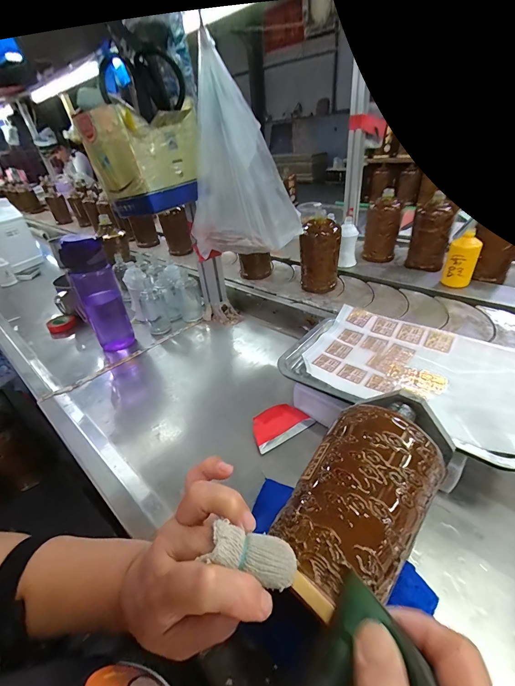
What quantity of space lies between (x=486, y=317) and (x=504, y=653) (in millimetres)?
520

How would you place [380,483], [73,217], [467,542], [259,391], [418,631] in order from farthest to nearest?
[73,217] → [259,391] → [467,542] → [380,483] → [418,631]

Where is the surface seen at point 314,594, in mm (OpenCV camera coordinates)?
(34, 150, 174)

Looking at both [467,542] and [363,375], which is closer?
[467,542]

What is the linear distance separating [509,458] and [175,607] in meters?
0.33

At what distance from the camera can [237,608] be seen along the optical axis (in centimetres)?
15.5

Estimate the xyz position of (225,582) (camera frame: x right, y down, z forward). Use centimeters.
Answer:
(-1.7, 12.8, 15.7)

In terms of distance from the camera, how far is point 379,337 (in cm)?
50.1

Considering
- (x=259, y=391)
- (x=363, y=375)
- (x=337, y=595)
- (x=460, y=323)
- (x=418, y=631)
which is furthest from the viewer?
(x=259, y=391)

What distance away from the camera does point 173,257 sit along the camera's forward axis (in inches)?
40.15

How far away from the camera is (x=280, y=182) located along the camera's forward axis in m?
0.53

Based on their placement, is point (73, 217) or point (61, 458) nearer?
point (61, 458)

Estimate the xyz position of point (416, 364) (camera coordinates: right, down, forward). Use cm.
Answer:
(23.9, 3.2, 44.1)

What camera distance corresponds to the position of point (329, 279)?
70.5 centimetres

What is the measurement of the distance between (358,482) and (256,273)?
677mm

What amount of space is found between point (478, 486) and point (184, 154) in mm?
610

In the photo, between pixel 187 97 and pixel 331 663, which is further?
pixel 187 97

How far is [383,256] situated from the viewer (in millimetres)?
829

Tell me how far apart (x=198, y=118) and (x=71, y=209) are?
140.9 centimetres

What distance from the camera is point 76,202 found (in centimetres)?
130.8

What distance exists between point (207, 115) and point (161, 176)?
0.12 meters

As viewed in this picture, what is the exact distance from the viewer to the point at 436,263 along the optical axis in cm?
74.4

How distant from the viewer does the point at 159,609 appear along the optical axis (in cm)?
16.3
